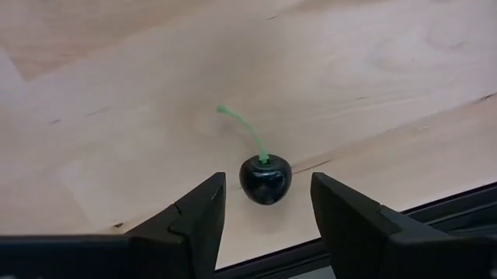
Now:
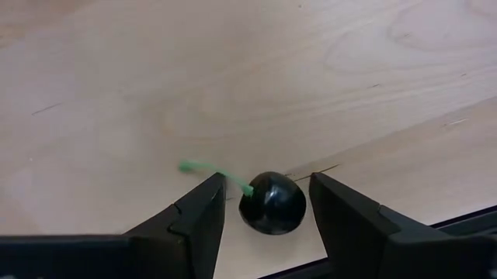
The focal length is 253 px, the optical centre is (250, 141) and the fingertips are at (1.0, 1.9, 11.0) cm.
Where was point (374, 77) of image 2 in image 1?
[361, 91]
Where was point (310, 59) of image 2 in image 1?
[311, 76]
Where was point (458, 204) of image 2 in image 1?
[424, 194]
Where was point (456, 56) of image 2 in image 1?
[422, 77]
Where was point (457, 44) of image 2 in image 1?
[422, 68]
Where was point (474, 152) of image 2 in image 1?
[436, 152]
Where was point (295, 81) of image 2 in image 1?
[299, 93]
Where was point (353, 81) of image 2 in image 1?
[344, 94]
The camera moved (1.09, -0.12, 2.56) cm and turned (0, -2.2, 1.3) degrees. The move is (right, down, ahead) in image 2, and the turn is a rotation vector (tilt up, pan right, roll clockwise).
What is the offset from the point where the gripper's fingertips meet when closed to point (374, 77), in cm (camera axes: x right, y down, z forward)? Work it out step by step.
In image 1: (361, 91)
Lens distortion: small, but the point shifts too little to triangulate reliably
Depth ~ 9.8 cm
Right of the camera = (x - centre x) * depth / focal length = (374 - 250) * 9.8 / 253 = 4.8 cm
Down from the camera = (y - centre y) * depth / focal length = (77 - 141) * 9.8 / 253 = -2.5 cm
Offset = (right, down, depth) - fingertips = (4.8, -2.5, 9.8) - (1.0, 1.9, 11.0) = (3.8, -4.4, -1.2) cm
If I closed now, would that point be between the fingertips? no
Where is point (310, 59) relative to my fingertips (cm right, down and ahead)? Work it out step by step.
In image 1: (311, 76)
Lens distortion: small
Corrected for the turn = (311, 76) rotated by (0, 2.2, -1.3) degrees = (320, 74)
Parallax in y = 74 - 59 = 15 px
Pixels from centre = 74 - 141 = -67 px
Depth = (focal length * move down - pixels from centre * move ahead) / parallax = (253 * (-0.12) - (-67) * 2.56) / 15 = (-30.36 - (-171.52)) / 15 = 141.16 / 15 = 9.4 cm
Right of the camera = (x - centre x) * depth / focal length = (310 - 250) * 9.4 / 253 = 2.2 cm
Down from the camera = (y - centre y) * depth / focal length = (59 - 141) * 9.4 / 253 = -3.0 cm
Offset = (right, down, depth) - fingertips = (2.2, -3.0, 9.4) - (1.0, 1.9, 11.0) = (1.2, -4.9, -1.6) cm
If I closed now, would that point be between the fingertips? no
